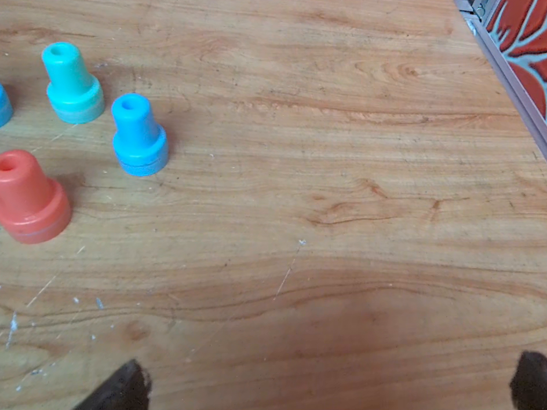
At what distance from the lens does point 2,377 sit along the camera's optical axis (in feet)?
0.565

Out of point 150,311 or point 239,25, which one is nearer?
point 150,311

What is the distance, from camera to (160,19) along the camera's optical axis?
302mm

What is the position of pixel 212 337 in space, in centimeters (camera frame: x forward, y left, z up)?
(18.4, 2.5, -5.2)

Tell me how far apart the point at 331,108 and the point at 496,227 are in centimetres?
13.1

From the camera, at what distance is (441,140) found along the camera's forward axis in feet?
0.863

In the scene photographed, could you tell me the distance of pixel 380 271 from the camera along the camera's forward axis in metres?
0.206

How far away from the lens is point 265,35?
1.004 ft

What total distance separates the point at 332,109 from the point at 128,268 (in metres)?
0.157

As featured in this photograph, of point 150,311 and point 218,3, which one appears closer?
point 150,311

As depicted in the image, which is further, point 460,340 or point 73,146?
point 73,146

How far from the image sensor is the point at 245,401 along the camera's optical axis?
0.172 meters

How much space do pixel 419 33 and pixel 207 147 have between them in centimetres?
23.1

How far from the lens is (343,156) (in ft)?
0.807

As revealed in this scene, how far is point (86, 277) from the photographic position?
0.638 ft

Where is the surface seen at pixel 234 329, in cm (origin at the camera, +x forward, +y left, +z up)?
(18.6, 1.6, -5.0)

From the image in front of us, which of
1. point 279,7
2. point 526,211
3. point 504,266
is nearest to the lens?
point 504,266

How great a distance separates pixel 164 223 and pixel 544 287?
0.212 meters

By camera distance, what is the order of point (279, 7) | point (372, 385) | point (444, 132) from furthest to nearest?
point (279, 7) > point (444, 132) > point (372, 385)

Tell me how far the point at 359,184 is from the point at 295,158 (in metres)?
0.042

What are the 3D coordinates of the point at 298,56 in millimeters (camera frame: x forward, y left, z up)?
(297, -20, 110)

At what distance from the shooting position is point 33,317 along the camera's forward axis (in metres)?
0.184

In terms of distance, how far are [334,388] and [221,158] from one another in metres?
0.130
